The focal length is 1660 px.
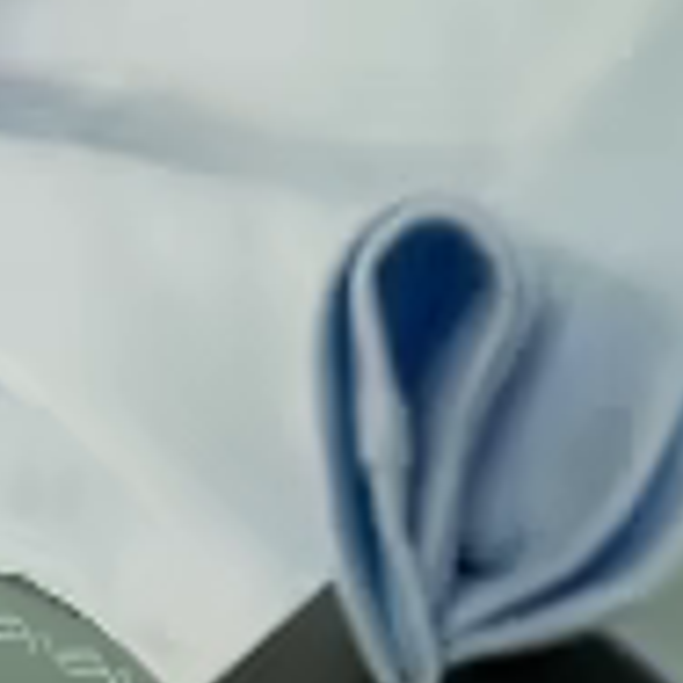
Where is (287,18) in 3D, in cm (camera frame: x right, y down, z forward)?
(-1.0, -6.1, 31.2)

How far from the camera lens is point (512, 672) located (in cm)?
15.5

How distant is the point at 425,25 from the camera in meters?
0.289

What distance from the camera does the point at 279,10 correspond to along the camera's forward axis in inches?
12.31

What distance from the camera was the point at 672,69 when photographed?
252mm

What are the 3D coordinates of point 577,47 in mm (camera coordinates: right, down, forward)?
(38, -48, 266)

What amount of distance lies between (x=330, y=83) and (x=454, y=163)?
0.032 meters

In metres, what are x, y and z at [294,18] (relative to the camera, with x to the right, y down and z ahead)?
(-0.009, -0.061, 0.311)

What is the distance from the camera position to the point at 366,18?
0.976 ft

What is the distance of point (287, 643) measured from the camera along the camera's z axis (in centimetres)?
16.2

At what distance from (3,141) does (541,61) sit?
15.6 cm

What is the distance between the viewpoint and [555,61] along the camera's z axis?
0.884 ft

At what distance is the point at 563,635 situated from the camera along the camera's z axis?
164 millimetres

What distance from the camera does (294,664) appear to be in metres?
0.156
